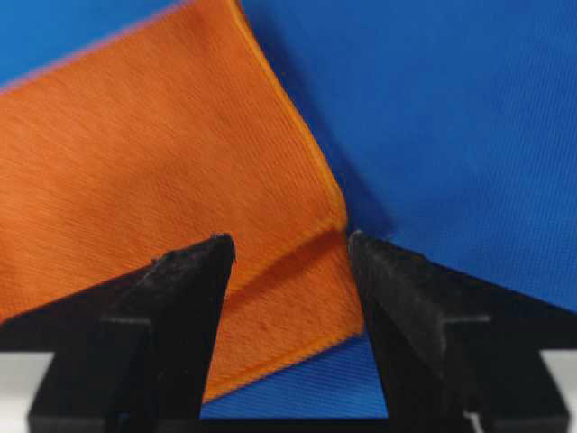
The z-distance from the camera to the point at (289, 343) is 200 millimetres.
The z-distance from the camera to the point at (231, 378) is 198 millimetres.
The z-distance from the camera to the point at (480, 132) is 218 millimetres.
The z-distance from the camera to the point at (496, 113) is 220 millimetres.
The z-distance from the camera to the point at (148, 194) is 218 millimetres.
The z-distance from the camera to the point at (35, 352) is 87 millimetres.
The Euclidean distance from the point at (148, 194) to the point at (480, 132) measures 126 millimetres.
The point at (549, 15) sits 230 millimetres from the camera.
